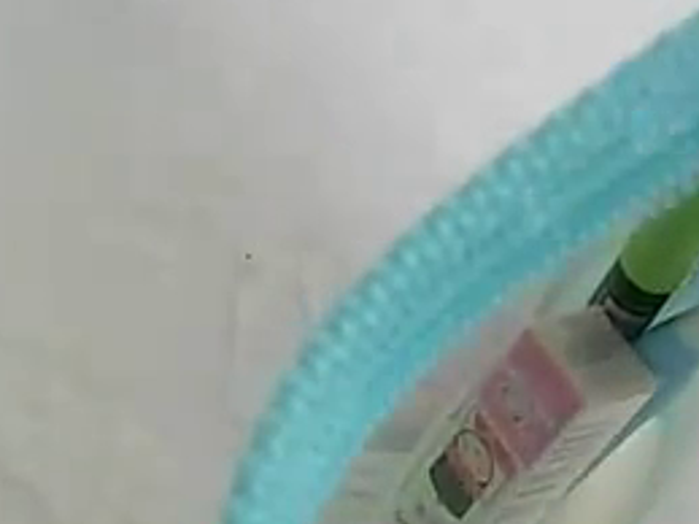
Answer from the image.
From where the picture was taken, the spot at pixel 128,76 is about 0.309 metres away.
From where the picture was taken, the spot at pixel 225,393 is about 0.291 metres away.
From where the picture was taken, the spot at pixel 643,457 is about 0.287 metres away.
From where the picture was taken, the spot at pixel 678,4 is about 0.312 metres away.
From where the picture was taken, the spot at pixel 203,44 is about 0.311 metres away.
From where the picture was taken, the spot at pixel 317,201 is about 0.302 metres away.
